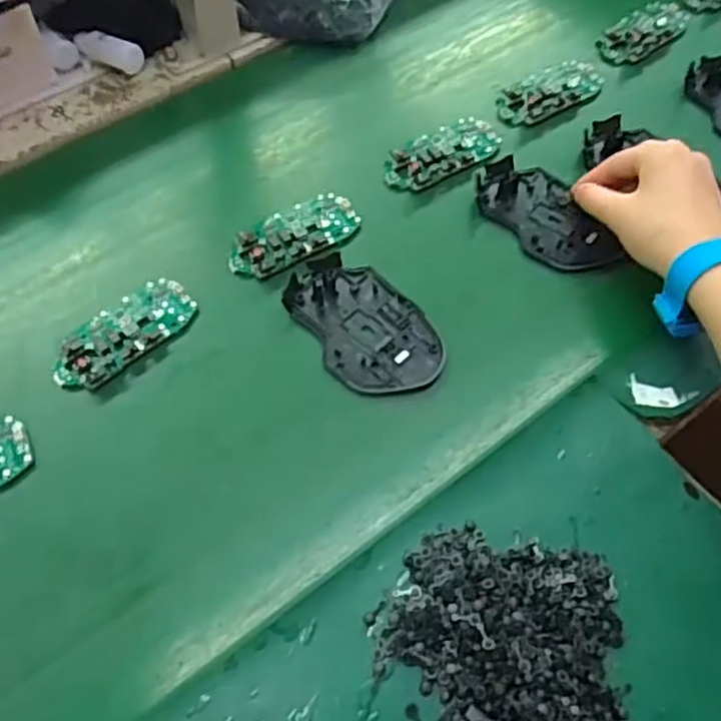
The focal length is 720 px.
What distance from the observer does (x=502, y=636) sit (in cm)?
35.9

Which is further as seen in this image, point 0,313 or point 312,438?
point 0,313

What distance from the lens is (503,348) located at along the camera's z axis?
0.466 metres

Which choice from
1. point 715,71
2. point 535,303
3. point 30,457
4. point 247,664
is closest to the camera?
point 247,664

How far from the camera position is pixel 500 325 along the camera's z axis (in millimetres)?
475

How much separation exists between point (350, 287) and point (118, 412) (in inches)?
6.78

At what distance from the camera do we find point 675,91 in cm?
60.9

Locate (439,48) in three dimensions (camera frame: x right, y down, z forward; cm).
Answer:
(7.0, -27.8, 64.0)

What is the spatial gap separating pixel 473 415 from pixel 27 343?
11.55 inches

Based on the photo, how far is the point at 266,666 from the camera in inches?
14.33

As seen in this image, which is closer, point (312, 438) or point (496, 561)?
point (496, 561)

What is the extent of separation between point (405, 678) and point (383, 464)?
0.395 feet

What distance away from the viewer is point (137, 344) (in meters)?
0.464

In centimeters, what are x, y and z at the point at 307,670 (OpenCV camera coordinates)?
(-2.7, 15.6, 36.3)

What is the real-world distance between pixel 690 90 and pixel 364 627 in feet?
1.689

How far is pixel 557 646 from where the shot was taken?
0.358m

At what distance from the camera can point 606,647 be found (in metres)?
0.369

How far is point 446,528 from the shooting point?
0.402 m

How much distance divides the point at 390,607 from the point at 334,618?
0.096ft

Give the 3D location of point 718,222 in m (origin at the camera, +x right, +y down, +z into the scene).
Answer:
(0.224, -0.086, 0.451)

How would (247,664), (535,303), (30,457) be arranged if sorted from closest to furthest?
(247,664) → (30,457) → (535,303)

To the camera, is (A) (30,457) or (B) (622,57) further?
(B) (622,57)

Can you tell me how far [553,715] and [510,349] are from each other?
215 mm
